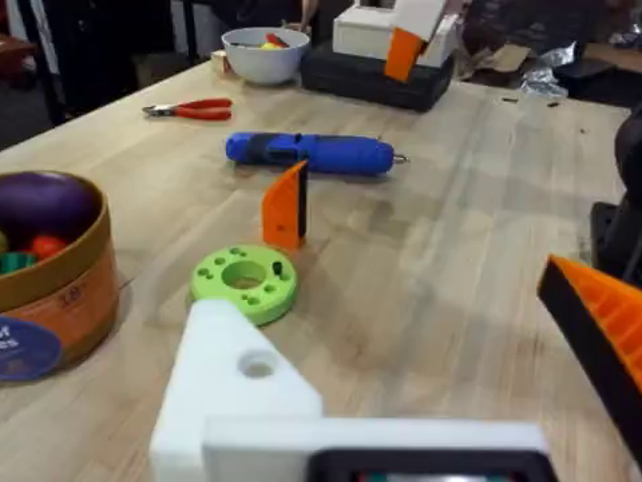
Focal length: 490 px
Work out how far point (x=368, y=19) is from the camera's viewpoint.
[a] 810mm
[b] 1656mm
a
What's the as-the-crow-flies distance from point (x=312, y=63) to point (x=635, y=222)?
[a] 975mm
[b] 557mm
[c] 319mm
[d] 182mm
b
What is the distance between the camera and point (x=566, y=271)?
[a] 350mm
[b] 181mm
[c] 94mm
b
